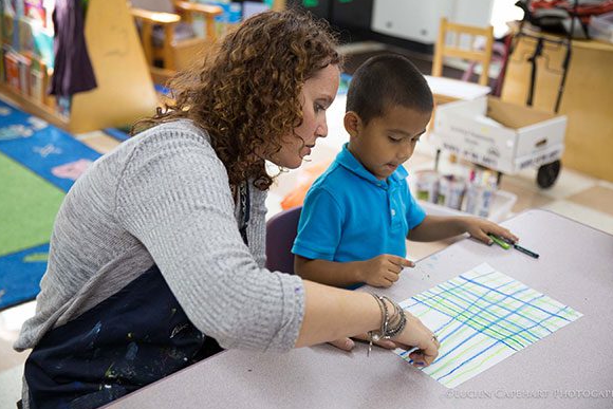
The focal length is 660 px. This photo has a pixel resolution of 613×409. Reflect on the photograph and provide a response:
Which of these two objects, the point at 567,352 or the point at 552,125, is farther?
the point at 552,125

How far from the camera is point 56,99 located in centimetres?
409

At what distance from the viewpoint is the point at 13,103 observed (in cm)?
453

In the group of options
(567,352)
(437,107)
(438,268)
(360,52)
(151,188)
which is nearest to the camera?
(151,188)

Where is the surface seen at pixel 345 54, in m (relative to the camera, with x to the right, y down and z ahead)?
(0.07, -0.28, 1.21)

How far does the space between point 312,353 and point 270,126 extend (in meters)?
0.37

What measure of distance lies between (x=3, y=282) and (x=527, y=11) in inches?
114

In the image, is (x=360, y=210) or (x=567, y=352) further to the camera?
(x=360, y=210)

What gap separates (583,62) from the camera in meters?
3.80

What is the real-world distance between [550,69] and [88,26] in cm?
267

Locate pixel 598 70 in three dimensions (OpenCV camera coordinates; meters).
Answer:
(1.66, -0.76, 3.74)

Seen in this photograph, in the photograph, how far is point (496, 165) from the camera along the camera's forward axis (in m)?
3.24

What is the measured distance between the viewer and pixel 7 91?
15.1 ft

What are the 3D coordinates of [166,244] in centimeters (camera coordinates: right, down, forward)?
(-18, 5, 85)

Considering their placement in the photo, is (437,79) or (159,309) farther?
(437,79)

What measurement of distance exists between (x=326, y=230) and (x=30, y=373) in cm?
65

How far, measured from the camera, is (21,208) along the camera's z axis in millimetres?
2996

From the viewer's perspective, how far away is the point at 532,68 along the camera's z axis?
3878mm

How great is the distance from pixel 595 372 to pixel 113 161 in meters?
0.82

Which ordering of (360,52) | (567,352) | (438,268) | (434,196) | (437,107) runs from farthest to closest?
(360,52), (437,107), (434,196), (438,268), (567,352)

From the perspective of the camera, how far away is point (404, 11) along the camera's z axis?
20.7ft

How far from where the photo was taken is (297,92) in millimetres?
1038

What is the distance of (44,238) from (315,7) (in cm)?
435
